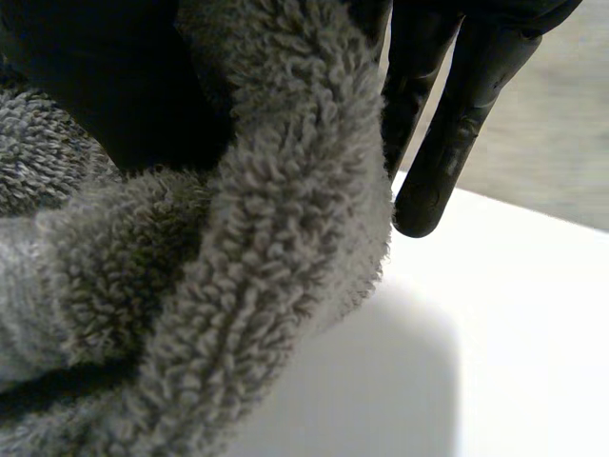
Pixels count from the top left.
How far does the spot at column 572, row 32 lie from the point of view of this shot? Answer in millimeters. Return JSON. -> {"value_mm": 416}
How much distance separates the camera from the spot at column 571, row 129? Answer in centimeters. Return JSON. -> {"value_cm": 44.1}
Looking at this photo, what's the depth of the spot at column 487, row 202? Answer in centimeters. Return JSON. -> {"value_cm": 45.9}
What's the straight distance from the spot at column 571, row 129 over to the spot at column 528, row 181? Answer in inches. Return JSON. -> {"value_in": 2.9}
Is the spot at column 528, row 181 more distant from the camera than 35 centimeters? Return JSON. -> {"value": true}
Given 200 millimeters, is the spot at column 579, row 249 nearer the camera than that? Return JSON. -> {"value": false}
